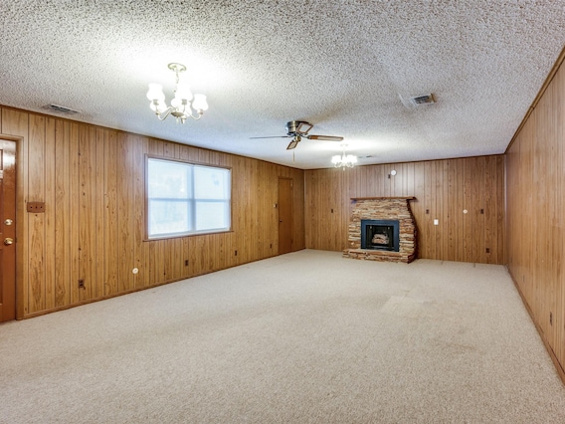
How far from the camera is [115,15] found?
71.9 inches

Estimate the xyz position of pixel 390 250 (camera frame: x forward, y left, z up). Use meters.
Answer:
(7.31, -2.69, -0.95)

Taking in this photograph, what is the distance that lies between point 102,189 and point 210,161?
208 centimetres

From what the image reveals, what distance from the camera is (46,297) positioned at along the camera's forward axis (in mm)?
3814

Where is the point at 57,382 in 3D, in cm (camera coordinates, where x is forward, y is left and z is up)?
(230, 167, -127)

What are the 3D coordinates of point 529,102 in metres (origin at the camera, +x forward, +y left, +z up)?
(3.17, -2.71, 1.20)

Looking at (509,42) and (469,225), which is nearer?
(509,42)

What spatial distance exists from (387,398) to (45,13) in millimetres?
3223

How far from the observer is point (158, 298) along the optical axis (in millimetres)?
4367

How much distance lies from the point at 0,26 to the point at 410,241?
7137mm

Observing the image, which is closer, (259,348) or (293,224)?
(259,348)

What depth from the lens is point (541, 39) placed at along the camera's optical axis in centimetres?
198

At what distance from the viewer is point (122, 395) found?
212cm

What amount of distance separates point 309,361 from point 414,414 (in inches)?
34.8

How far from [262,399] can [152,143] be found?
4.29 meters

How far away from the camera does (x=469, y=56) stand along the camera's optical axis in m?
2.22

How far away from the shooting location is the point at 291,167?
27.9ft

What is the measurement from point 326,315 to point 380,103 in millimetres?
2506

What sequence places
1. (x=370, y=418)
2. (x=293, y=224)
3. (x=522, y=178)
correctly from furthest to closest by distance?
(x=293, y=224) > (x=522, y=178) > (x=370, y=418)

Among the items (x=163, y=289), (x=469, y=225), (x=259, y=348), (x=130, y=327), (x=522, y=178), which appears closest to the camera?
(x=259, y=348)

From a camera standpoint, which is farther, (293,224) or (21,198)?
(293,224)

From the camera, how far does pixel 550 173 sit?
101 inches

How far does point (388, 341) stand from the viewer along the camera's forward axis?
279 centimetres
